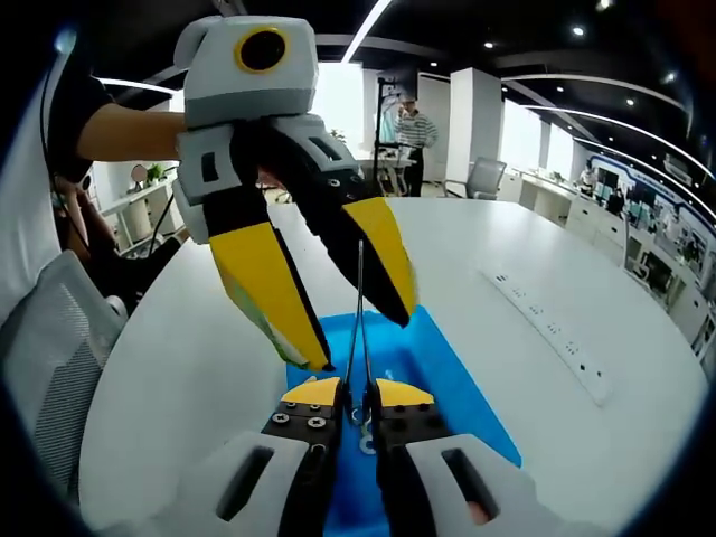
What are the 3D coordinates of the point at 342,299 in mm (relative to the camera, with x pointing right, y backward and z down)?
(-21, -295, 32)

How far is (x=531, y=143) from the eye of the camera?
11.671ft

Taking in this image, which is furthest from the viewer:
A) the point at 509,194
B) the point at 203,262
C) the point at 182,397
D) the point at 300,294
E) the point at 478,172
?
the point at 509,194

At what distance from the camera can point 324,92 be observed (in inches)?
123.89

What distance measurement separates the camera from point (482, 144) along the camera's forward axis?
3.303 m

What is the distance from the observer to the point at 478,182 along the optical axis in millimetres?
2076

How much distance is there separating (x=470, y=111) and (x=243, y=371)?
4.393m

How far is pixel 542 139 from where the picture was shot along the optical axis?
351.4 cm

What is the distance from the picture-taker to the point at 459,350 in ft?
0.734

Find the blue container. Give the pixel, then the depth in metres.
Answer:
(453, 392), 0.153 metres

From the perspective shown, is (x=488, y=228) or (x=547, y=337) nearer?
(x=547, y=337)

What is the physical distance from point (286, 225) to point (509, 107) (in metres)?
5.314

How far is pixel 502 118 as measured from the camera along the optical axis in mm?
3239

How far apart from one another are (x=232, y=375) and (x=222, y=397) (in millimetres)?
27

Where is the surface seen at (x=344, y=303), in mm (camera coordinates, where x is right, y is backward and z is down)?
(-19, -289, 37)

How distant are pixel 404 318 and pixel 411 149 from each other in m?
2.330

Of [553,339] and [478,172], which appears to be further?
[478,172]

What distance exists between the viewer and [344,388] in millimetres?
96
